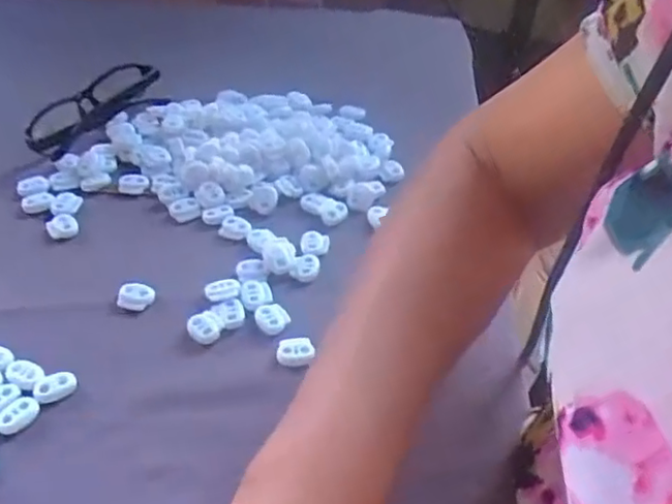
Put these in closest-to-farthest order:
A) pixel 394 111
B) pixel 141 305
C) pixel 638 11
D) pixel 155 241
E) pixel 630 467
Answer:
pixel 630 467 → pixel 638 11 → pixel 141 305 → pixel 155 241 → pixel 394 111

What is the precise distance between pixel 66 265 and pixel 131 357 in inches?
3.66

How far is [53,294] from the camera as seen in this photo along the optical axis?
16.61 inches

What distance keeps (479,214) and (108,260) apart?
0.837 feet

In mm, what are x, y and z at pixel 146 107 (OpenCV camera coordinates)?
(-162, -123, 567)

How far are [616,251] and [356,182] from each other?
295 mm

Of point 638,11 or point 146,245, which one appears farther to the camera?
point 146,245

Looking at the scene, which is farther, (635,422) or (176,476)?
(176,476)

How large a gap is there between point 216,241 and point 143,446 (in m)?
0.160

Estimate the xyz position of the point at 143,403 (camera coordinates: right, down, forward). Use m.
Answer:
(-0.106, 0.083, 0.365)

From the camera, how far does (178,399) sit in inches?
14.34

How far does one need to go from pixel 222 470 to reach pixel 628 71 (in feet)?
0.855

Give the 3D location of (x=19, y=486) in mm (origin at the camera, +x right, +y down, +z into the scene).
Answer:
(-156, 116, 326)

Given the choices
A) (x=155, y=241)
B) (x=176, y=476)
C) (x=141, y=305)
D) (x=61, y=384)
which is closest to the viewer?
(x=176, y=476)

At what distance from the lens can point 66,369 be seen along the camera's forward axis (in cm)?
37.9

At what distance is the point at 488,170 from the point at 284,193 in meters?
0.212

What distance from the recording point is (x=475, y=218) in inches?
12.03

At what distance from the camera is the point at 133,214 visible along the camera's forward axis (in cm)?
48.2

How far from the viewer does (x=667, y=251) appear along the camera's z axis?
20.5cm

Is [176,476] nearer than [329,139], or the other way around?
[176,476]

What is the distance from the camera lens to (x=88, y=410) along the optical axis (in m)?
0.361

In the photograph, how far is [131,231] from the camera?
46.4 centimetres

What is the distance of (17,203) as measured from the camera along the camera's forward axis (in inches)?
19.01
